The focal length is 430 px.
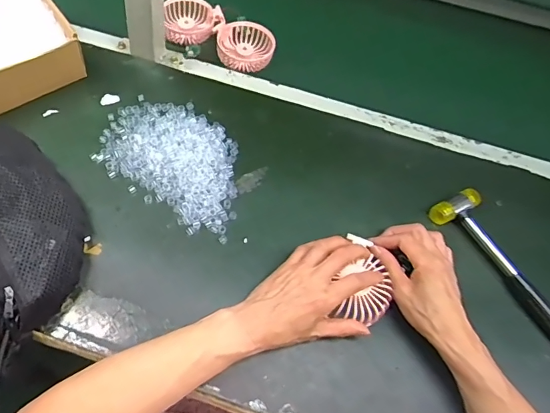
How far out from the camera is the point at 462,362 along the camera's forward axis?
0.45 metres

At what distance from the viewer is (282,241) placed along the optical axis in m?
0.52

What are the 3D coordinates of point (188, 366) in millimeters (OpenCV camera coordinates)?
(-81, 147, 393)

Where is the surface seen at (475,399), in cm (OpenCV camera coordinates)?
(18.6, 18.3, 44.6)

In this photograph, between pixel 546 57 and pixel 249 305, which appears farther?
pixel 546 57

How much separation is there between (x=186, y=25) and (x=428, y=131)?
1.323 ft

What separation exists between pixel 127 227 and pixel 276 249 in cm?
17.6

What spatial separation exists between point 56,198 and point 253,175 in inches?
9.30

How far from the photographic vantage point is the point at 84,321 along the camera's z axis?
1.399ft

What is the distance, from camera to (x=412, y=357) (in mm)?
484

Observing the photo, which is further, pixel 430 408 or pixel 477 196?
pixel 477 196

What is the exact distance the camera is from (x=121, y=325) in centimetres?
43.4

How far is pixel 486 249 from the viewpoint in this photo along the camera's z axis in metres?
0.55

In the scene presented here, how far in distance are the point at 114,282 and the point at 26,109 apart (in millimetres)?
263

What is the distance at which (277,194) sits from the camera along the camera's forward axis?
541 millimetres

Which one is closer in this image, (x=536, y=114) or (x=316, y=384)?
(x=316, y=384)

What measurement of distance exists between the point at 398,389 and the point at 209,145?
344 mm

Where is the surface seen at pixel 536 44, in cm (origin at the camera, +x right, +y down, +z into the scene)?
(48.1, -30.5, 89.1)

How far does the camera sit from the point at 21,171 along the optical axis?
428 mm

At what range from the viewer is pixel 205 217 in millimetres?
502

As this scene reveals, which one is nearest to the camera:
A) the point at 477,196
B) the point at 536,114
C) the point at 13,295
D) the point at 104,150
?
the point at 13,295

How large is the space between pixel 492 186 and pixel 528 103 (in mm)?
575

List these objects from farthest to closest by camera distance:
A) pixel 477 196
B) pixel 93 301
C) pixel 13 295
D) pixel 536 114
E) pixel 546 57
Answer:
1. pixel 536 114
2. pixel 546 57
3. pixel 477 196
4. pixel 93 301
5. pixel 13 295
